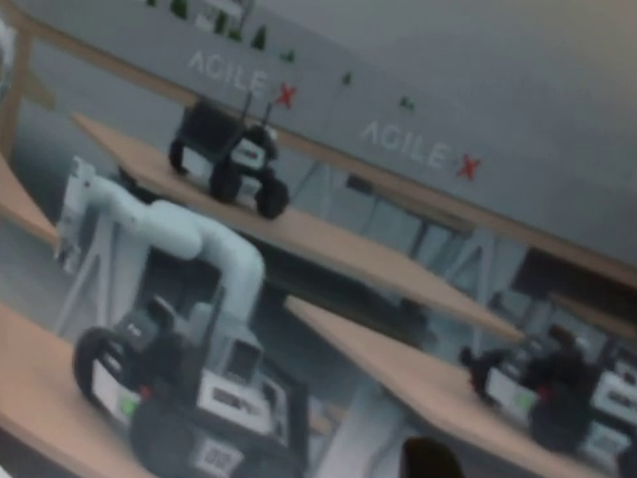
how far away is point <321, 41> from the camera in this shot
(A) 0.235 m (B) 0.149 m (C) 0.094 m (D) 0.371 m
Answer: (B)
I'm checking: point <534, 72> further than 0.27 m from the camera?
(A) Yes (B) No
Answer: (B)
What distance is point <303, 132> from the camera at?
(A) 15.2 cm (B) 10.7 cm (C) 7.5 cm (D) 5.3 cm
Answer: (A)
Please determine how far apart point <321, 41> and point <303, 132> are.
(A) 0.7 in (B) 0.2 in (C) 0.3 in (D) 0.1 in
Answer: (A)
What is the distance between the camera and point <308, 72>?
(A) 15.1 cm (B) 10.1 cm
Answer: (A)
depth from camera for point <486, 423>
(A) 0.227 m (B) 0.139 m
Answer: (B)
